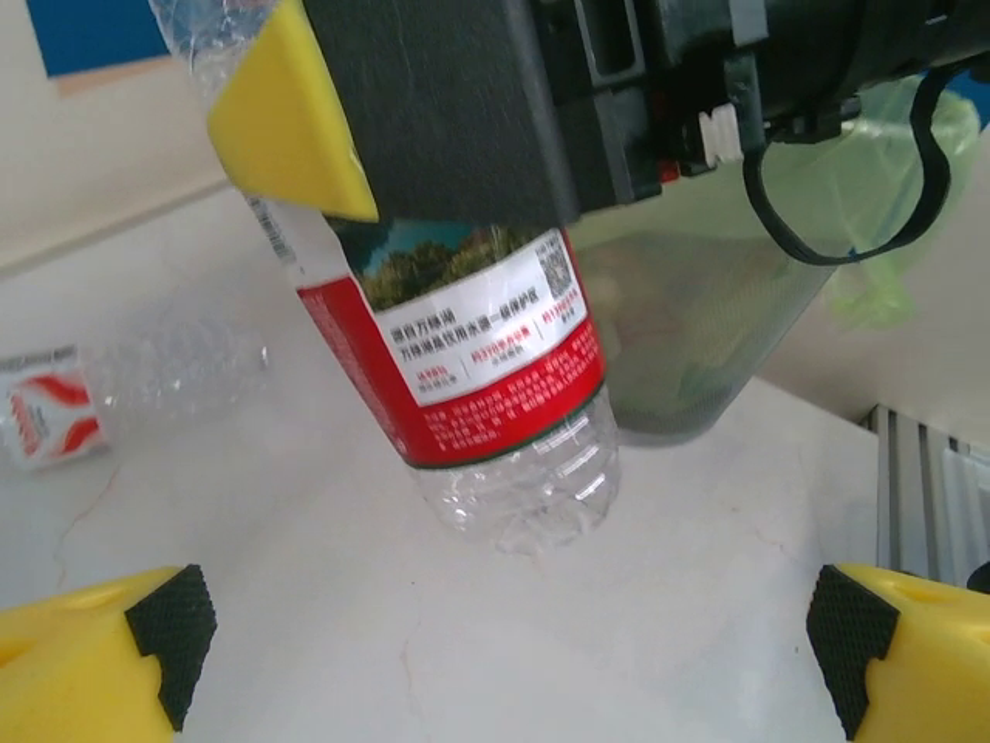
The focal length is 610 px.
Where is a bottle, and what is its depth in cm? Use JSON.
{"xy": [458, 328], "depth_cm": 13.5}
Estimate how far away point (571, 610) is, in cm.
38.2
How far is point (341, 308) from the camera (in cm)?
13.9
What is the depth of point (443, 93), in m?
0.096
